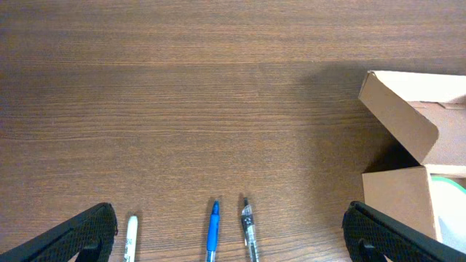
To swap the white marker at (129,247) and the dark pen at (246,214), which way should someone at the camera slide the white marker at (129,247), left or right?
Right.
Along the image's horizontal, which way should someone push the white marker at (129,247) to move it toward the dark pen at (246,214), left or right?
Right.
